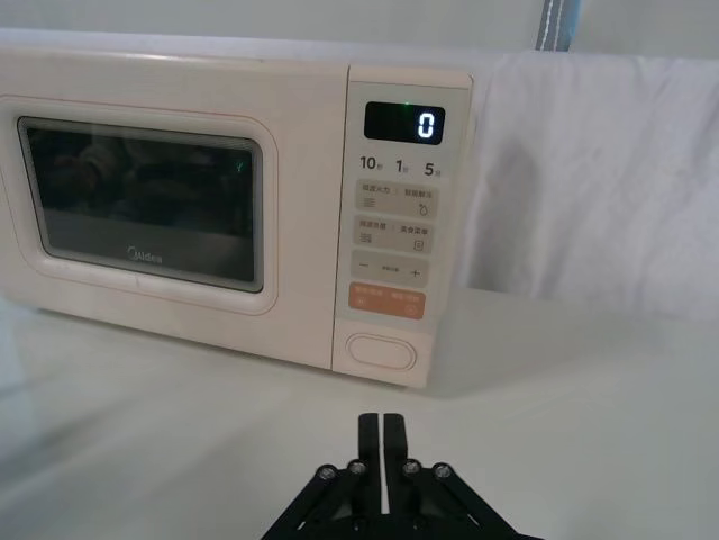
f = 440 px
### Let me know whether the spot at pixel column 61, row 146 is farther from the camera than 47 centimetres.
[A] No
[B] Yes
[A]

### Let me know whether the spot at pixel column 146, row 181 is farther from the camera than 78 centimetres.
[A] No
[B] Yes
[A]

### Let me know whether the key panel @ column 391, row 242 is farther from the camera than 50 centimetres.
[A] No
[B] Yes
[A]

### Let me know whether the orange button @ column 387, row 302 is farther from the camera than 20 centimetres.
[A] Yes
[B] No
[A]

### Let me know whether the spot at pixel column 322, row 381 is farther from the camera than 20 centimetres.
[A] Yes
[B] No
[A]

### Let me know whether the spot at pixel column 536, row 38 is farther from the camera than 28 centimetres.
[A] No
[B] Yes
[B]

